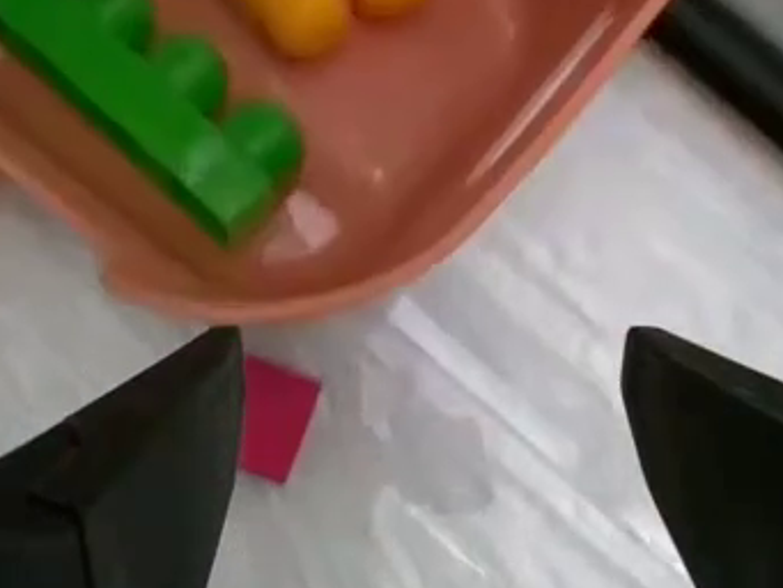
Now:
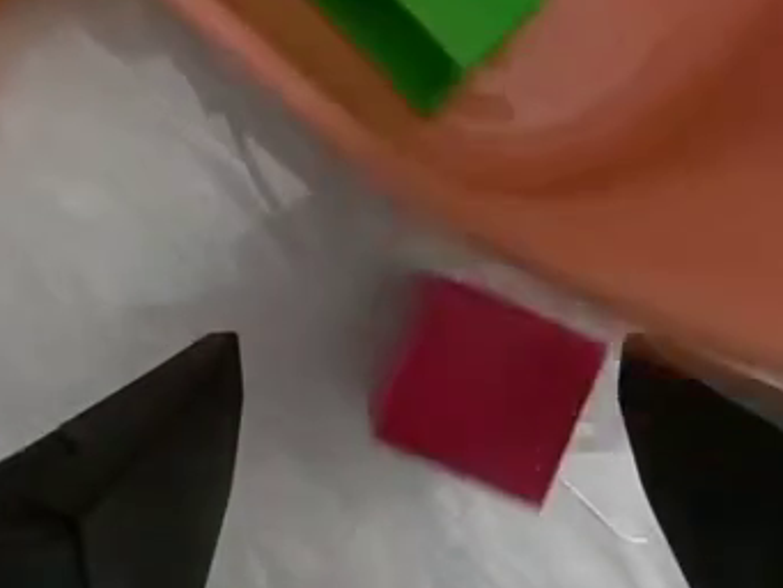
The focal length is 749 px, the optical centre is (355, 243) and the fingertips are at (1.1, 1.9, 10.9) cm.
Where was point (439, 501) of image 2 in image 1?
[272, 501]
